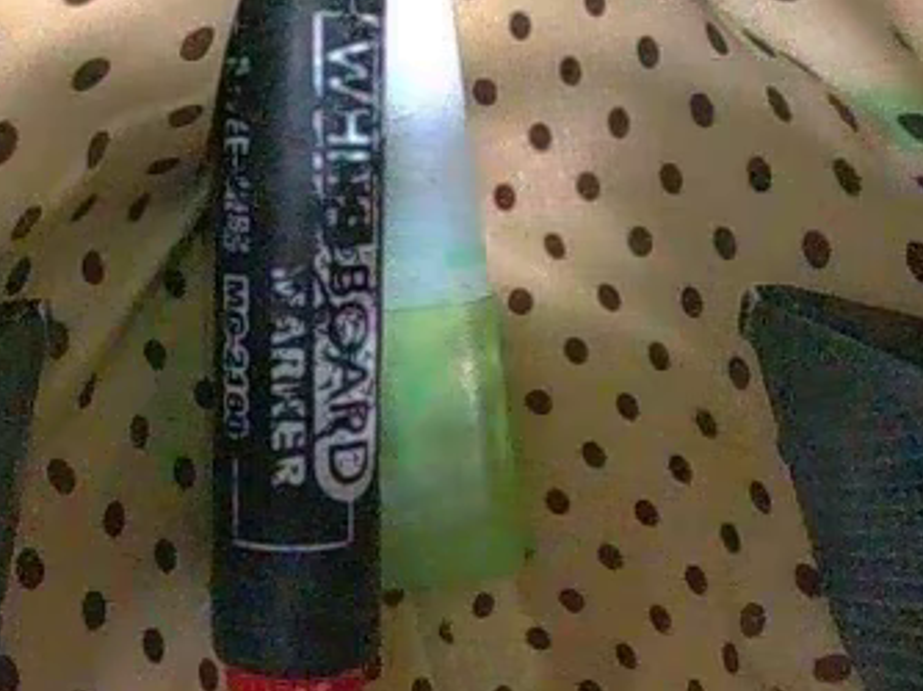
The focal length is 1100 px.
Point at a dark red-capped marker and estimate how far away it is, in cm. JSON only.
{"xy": [302, 92], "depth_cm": 11.7}
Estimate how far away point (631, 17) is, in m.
0.119
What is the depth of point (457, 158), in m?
0.136
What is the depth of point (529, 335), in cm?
13.8
